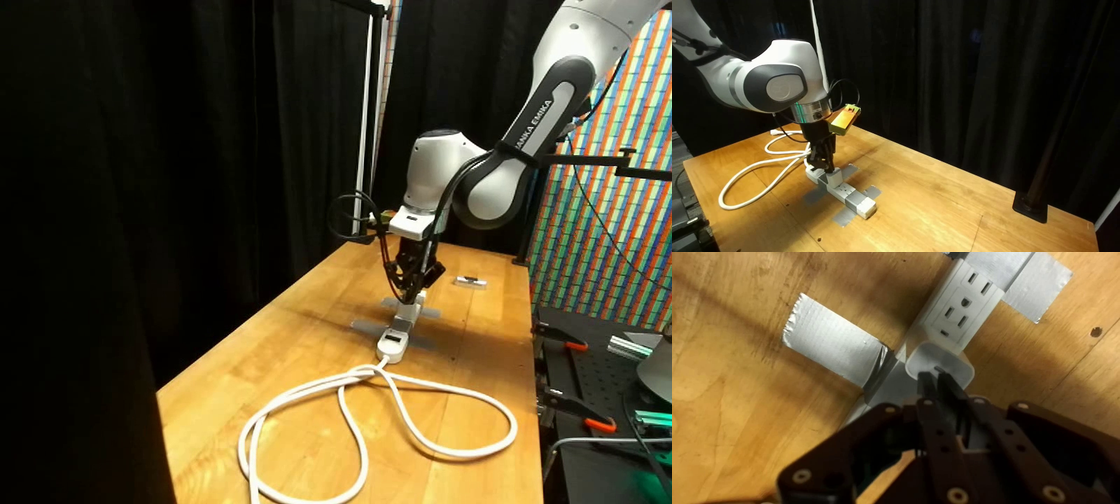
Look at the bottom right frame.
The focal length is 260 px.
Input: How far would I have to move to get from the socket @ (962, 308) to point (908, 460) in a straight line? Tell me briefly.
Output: It's about 16.7cm.
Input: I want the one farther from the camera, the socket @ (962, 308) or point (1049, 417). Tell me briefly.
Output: It would be the socket @ (962, 308).
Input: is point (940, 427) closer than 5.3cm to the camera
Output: no
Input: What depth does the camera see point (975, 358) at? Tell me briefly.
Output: About 24.0cm.
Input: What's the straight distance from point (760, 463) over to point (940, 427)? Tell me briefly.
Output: Estimated: 24.4cm.
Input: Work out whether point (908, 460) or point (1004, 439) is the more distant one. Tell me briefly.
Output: It's point (908, 460).
